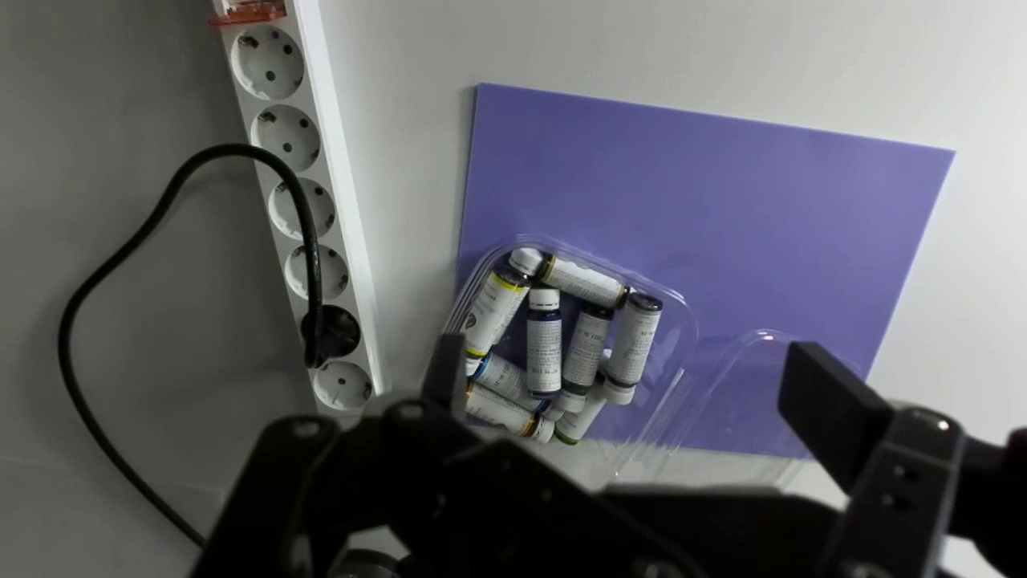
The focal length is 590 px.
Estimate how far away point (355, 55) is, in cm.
36.5
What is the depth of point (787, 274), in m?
0.426
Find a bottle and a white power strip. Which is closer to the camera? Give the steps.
Bottle: at (543, 298), depth ≈ 40.3 cm
White power strip: at (276, 49), depth ≈ 33.5 cm
Compare the depths: 33.5 < 40.3
Closer: white power strip
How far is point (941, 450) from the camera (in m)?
0.106
